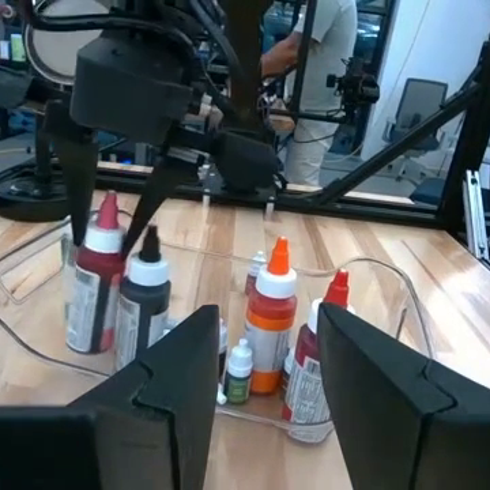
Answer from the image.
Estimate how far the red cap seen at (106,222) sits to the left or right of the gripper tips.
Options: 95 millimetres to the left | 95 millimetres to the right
95 millimetres to the left
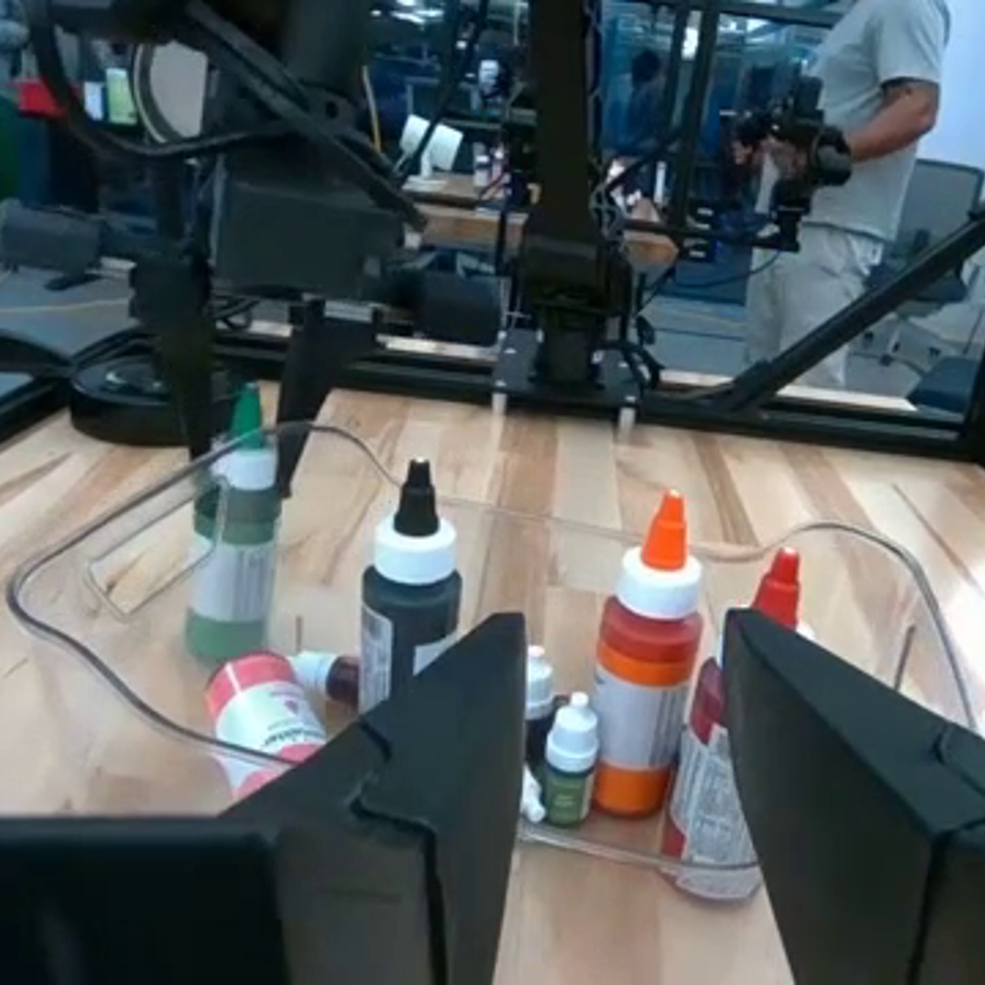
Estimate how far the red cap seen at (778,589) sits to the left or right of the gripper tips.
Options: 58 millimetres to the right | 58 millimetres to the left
58 millimetres to the right
